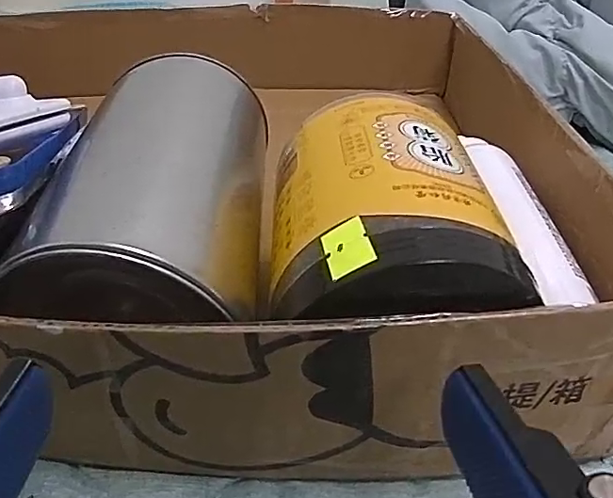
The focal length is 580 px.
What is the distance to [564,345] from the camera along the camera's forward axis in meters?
0.145

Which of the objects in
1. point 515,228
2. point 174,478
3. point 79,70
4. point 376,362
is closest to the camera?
point 376,362

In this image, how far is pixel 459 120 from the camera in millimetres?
410

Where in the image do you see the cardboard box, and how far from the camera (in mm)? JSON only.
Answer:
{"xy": [571, 385], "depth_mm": 154}

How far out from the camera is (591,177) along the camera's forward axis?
0.230 metres

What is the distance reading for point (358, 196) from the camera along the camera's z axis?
163 mm

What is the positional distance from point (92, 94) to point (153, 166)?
0.321 m

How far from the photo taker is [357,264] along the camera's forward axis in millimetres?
142

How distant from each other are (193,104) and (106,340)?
117 mm

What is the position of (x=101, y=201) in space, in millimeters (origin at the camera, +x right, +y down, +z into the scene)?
(-58, -13, 156)

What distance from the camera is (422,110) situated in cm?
21.5

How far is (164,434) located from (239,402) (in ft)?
0.092

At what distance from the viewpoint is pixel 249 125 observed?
0.238 meters

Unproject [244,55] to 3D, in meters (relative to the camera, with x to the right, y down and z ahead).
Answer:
(-0.048, -0.154, 0.439)

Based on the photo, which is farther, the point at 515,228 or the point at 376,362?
the point at 515,228

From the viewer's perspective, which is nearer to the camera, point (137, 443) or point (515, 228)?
point (137, 443)

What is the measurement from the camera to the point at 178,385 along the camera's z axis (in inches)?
5.78

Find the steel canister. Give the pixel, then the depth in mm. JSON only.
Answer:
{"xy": [147, 206], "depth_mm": 157}

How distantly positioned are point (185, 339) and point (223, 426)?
1.40 inches
